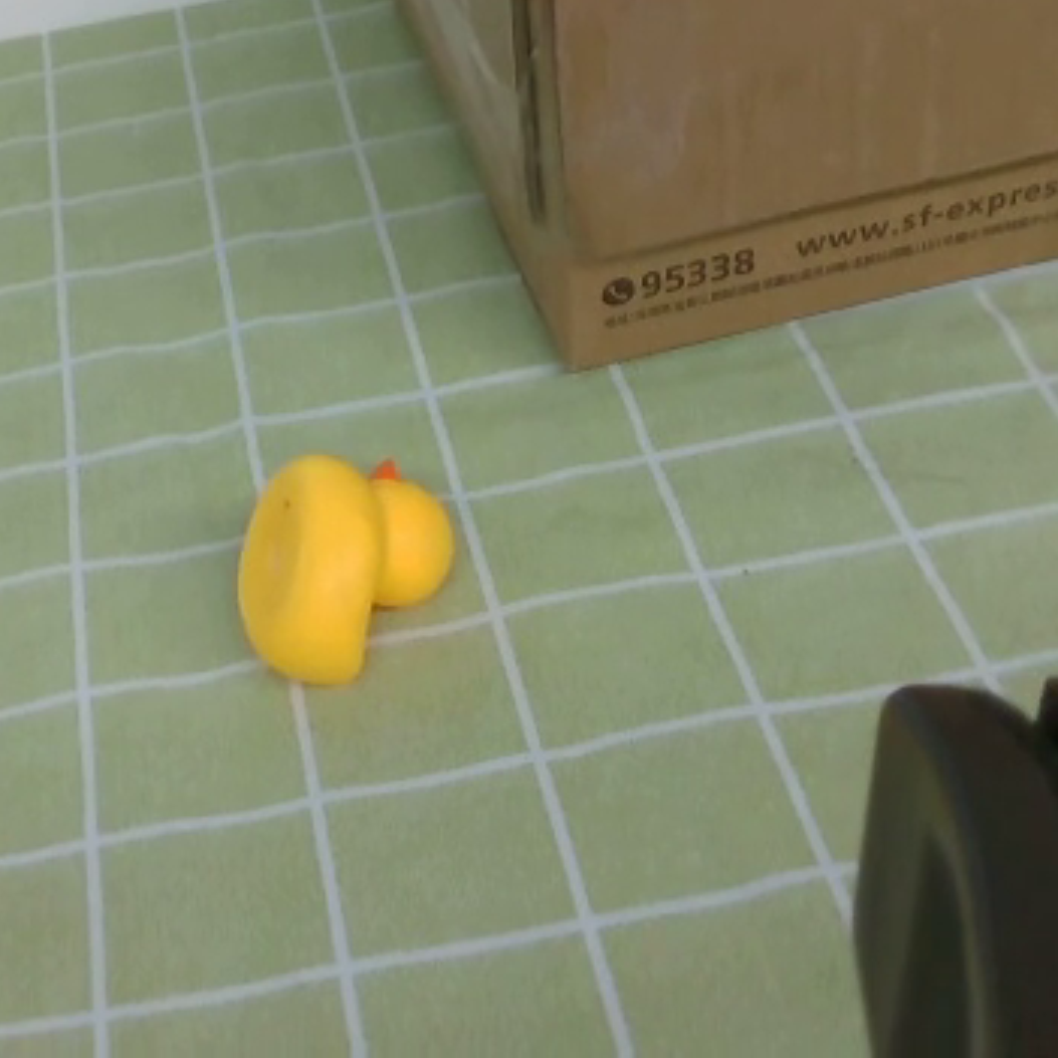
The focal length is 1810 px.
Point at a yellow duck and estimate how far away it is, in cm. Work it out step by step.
Position in the image: (342, 544)
Edges: (251, 643), (406, 482)
Span in the image = √((406 − 251)² + (643 − 482)²) = 223 px
True span ≈ 5.1 cm
Depth = focal length × true span / span in the image = 1810 × 5.1 / 223 = 41.4 cm
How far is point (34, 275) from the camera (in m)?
0.545
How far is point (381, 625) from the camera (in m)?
0.414
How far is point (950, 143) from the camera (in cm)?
44.1
